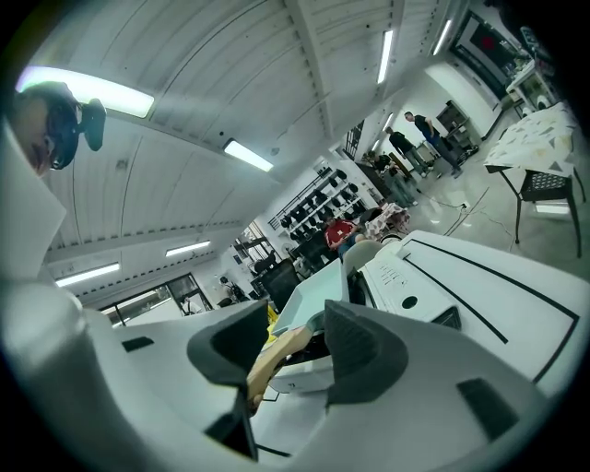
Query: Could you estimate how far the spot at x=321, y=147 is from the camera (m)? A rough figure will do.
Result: Approximately 3.37 m.
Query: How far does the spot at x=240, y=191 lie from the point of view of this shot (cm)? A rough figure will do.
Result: 304 cm, roughly.
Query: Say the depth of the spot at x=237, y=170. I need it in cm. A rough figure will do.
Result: Its depth is about 239 cm.
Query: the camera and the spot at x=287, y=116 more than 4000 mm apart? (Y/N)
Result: N
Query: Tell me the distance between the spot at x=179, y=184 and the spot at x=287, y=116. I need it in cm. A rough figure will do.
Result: Roughly 210 cm.
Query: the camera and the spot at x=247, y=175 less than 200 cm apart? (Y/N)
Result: N
